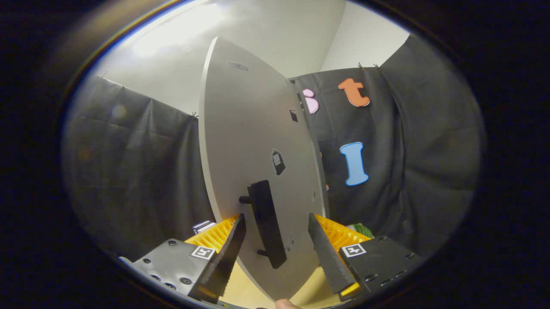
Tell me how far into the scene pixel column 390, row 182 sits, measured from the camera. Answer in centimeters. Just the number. 69
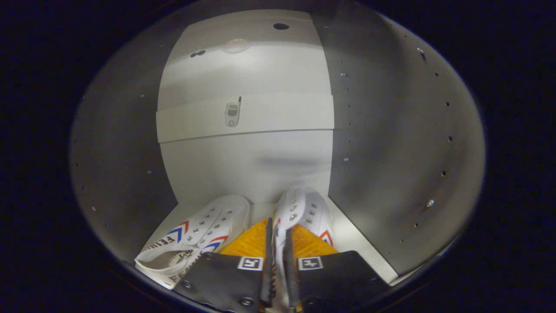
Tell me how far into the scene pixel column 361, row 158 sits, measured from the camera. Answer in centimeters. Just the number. 17
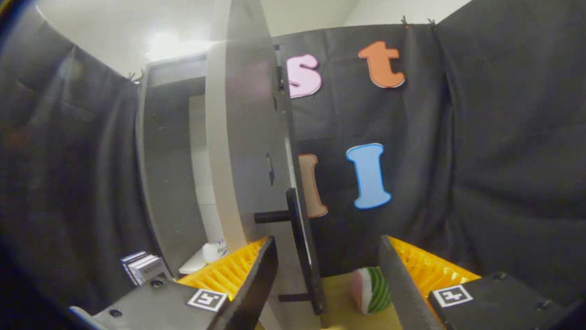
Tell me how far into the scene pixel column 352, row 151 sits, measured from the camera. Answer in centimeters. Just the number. 92
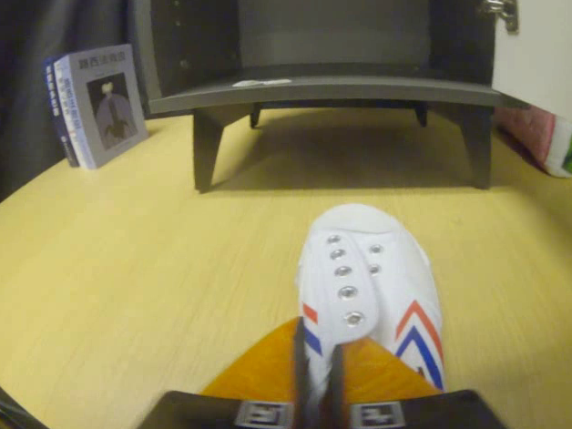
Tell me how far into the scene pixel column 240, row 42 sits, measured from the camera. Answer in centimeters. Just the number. 47
